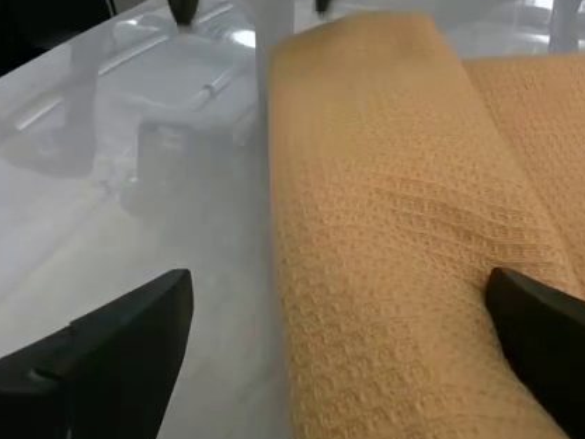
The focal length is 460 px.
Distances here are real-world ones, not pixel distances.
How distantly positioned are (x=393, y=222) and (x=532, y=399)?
1.97 inches

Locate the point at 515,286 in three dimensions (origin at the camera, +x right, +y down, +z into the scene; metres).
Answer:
(0.047, 0.014, 0.095)

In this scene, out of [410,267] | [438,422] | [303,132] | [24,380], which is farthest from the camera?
[303,132]

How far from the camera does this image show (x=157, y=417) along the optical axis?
0.290ft

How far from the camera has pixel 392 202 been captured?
4.77 inches

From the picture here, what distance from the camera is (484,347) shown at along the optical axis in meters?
0.096

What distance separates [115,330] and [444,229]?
0.082 m

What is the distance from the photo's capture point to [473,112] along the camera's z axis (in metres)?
0.150

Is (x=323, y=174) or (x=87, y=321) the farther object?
(x=323, y=174)

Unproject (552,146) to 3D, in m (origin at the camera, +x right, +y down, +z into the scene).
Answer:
(0.097, -0.027, 0.166)

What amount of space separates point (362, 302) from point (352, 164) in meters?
0.046

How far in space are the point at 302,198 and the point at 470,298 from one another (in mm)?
49

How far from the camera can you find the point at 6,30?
1906 millimetres

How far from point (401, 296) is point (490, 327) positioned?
21mm

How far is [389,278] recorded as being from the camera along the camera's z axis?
0.343ft

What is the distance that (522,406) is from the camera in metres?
0.085

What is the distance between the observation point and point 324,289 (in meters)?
0.104

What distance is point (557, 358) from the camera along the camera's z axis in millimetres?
82

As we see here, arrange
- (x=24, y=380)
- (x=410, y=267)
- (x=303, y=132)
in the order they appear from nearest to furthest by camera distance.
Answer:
(x=24, y=380) < (x=410, y=267) < (x=303, y=132)

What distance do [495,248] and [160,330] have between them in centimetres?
8.2

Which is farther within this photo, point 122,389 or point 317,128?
point 317,128

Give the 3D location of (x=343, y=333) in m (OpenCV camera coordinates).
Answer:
(0.011, 0.024, 0.096)

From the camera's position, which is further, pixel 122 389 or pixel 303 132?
pixel 303 132
